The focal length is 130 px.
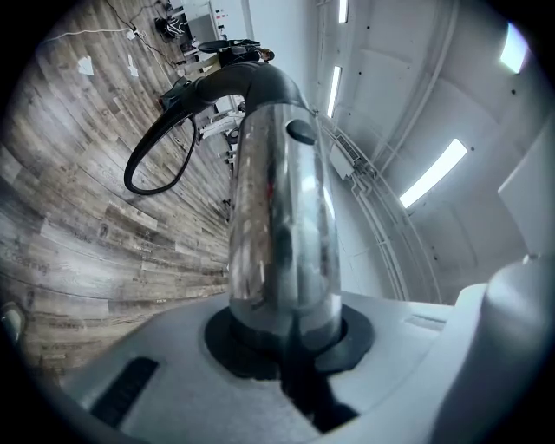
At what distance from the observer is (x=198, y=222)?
1.452 metres

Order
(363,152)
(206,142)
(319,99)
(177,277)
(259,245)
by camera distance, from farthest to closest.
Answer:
(319,99)
(363,152)
(206,142)
(177,277)
(259,245)

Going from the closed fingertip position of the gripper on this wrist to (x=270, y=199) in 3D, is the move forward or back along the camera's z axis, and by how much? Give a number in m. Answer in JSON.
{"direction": "back", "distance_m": 0.047}

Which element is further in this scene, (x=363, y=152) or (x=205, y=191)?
(x=363, y=152)

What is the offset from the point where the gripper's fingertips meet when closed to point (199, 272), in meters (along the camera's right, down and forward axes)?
(-0.878, 0.513, 1.094)

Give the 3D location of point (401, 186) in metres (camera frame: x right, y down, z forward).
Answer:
(2.544, -0.710, 2.174)

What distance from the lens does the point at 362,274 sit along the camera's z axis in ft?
7.829

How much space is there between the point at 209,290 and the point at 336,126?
418.1 centimetres

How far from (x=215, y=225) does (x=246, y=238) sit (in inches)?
83.04

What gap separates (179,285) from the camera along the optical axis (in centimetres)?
85.5

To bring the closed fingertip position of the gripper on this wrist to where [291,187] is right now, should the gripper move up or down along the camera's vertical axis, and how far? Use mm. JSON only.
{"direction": "up", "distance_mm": 69}

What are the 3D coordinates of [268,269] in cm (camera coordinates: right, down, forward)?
(-0.7, 2.4, 6.0)

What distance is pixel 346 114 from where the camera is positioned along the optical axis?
2.725m

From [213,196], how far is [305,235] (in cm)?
241.8

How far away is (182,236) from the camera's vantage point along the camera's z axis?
43.43 inches

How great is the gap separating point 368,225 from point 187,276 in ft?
11.291

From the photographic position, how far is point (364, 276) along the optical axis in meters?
2.370

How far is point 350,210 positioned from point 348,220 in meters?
0.301

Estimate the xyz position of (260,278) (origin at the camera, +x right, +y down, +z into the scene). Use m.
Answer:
(-0.010, 0.029, 0.060)

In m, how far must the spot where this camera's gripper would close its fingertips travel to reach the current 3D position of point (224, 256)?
2.099

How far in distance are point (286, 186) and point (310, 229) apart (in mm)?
24

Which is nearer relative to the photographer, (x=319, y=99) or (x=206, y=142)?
(x=206, y=142)

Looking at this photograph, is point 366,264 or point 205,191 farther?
point 366,264

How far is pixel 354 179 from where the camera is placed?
106.91 inches

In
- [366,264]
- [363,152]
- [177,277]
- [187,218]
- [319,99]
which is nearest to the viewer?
[177,277]

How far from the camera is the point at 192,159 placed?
157.0 centimetres

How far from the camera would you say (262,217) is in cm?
6.3
